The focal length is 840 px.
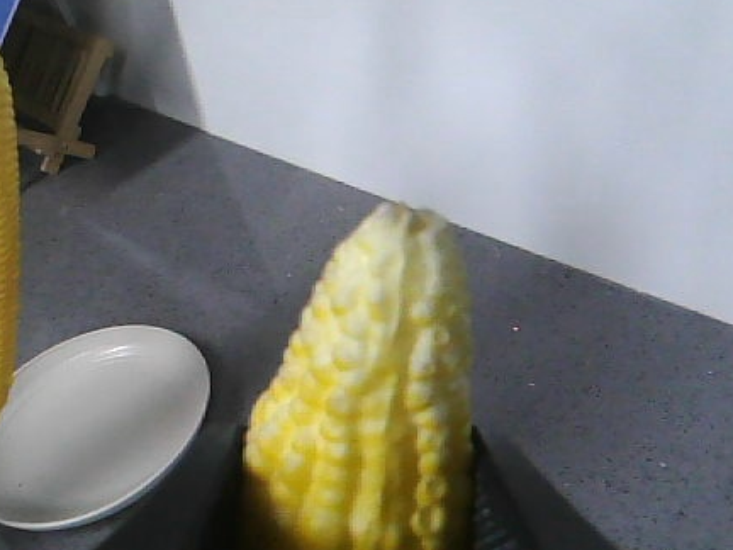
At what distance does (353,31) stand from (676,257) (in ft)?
1.09

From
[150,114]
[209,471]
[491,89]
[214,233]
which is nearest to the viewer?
[209,471]

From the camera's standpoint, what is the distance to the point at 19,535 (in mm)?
606

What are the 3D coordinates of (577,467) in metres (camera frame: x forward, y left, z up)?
(0.555, -0.139, -0.127)

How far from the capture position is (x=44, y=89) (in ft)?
3.57

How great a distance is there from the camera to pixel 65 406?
69.0 centimetres

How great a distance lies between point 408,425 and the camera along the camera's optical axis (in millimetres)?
97

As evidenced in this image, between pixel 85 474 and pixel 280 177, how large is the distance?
0.39m

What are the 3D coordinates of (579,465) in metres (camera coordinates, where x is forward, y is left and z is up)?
(0.554, -0.140, -0.126)

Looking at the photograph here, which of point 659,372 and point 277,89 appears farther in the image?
point 277,89

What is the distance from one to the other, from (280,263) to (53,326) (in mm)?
222

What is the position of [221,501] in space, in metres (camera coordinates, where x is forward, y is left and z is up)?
(0.094, 0.016, -0.025)

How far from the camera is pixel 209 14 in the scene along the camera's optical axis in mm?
882

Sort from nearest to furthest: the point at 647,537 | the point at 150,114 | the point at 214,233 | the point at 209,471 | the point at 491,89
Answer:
1. the point at 209,471
2. the point at 647,537
3. the point at 491,89
4. the point at 214,233
5. the point at 150,114

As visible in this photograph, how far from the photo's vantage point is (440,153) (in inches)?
29.44

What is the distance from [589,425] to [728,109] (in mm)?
226

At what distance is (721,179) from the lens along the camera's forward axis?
57.6 cm

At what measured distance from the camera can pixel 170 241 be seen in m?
0.85

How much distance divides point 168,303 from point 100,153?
35.4 cm

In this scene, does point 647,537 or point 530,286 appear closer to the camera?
point 647,537

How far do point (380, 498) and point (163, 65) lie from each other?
3.257 feet

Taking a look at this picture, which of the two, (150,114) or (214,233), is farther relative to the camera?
(150,114)

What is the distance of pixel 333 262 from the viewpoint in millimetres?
107
